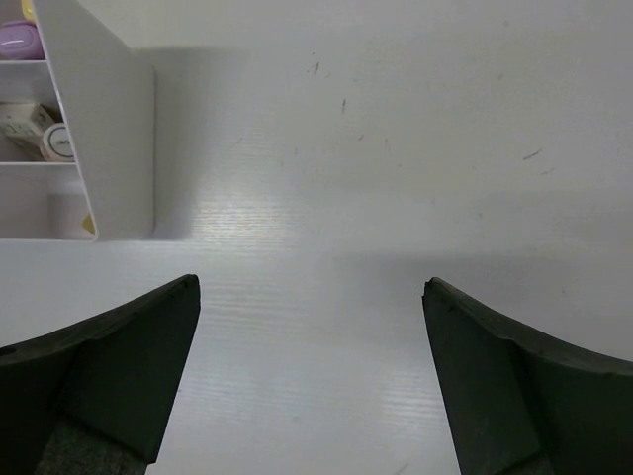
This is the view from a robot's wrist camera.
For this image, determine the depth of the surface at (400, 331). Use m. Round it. 0.30 m from the camera.
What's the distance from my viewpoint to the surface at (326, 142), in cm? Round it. Approximately 30 cm.
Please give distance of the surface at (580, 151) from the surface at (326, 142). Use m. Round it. approx 0.19 m
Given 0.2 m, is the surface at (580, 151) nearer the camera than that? No.
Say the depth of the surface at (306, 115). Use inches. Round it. Maybe 12 in.
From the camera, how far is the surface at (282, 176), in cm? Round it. Around 31 cm.
